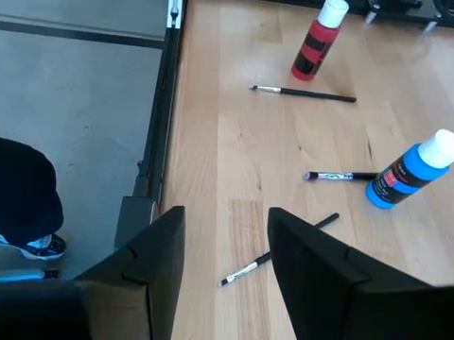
(1) To put the blue bottle near (422, 165) at the image centre by turning the camera, should the camera turn left or right?
Solution: right
(2) Numbering the items starting from the image's left edge, which gets number 1, the red paint bottle near (323, 32) or the blue bottle near (422, 165)?
Solution: the red paint bottle
(3) Which of the red paint bottle near (323, 32) or the blue bottle near (422, 165) has the larger y coordinate if y increases upward in the image?
Solution: the red paint bottle
